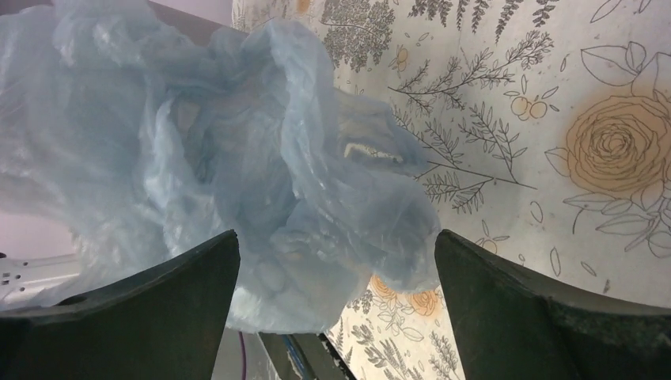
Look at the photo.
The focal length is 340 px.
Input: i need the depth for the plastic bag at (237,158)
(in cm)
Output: Roughly 17.9 cm.
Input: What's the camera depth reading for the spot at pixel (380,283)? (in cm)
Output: Estimated at 27.0 cm.
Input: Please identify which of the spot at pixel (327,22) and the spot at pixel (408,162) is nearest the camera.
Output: The spot at pixel (408,162) is nearer the lens.
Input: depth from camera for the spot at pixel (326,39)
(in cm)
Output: I'd estimate 34.9 cm.
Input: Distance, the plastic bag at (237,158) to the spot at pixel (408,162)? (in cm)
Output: About 9.6 cm, straight-line.
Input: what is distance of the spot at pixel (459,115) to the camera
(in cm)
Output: The spot at pixel (459,115) sits about 20.6 cm away.
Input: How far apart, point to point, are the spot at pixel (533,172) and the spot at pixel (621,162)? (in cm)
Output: Roughly 3.6 cm in a straight line.
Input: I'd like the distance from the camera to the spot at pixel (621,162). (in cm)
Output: I'd estimate 13.7 cm.
